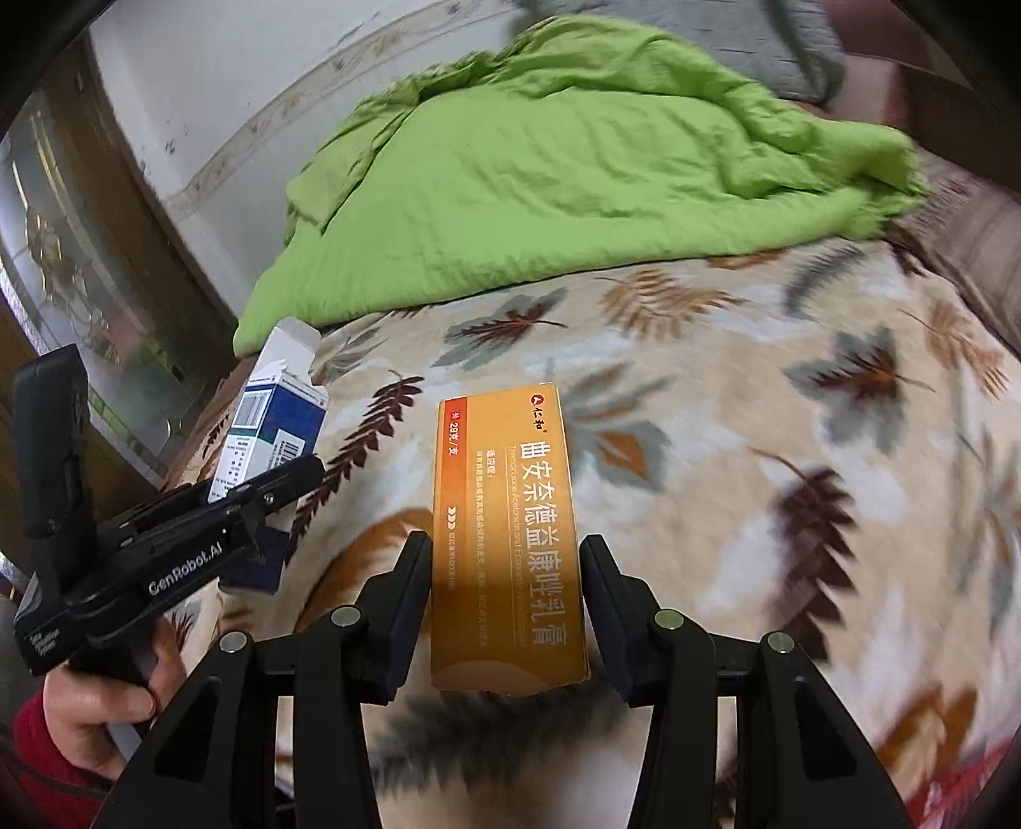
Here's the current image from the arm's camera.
the orange medicine box - width: 4 cm.
closer: the carton or the orange medicine box: The orange medicine box.
d(the orange medicine box at (505, 498), the carton at (275, 415)): 12 cm.
